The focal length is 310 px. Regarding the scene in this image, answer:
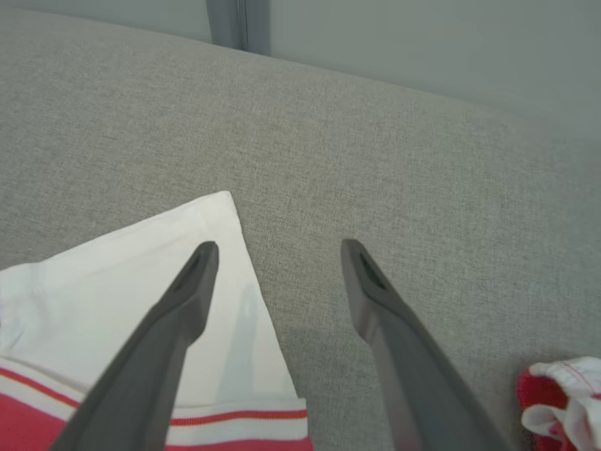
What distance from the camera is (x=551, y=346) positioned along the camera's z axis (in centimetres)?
18.7

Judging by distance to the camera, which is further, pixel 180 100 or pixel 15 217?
pixel 180 100

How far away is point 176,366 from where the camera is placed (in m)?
0.070

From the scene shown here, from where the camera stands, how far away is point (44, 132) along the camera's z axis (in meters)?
0.192

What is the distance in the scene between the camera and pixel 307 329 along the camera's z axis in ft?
0.557

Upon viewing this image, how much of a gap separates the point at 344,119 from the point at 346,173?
49 millimetres

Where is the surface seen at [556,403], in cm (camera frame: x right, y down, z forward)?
(12.5, 8.7, 15.9)

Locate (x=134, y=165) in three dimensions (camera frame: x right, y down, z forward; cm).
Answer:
(-10.7, -3.9, 19.1)

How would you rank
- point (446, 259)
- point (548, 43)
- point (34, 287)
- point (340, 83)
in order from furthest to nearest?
point (548, 43) > point (340, 83) > point (446, 259) > point (34, 287)

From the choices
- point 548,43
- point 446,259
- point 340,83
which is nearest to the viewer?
point 446,259

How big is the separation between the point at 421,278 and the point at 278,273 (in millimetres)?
84

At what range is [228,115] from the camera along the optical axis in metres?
0.220

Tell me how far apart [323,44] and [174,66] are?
38.7 cm

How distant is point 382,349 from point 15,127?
0.866 feet

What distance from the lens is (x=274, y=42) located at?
1.854ft

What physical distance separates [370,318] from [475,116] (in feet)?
0.768

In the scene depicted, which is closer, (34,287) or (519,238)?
(34,287)

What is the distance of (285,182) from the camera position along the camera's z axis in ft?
0.663

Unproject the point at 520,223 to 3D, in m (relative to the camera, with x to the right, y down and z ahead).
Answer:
(0.144, -0.001, 0.216)

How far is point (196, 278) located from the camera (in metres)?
0.086

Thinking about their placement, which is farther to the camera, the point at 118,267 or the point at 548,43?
the point at 548,43

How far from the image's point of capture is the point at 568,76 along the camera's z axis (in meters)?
0.485

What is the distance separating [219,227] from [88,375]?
0.337 feet
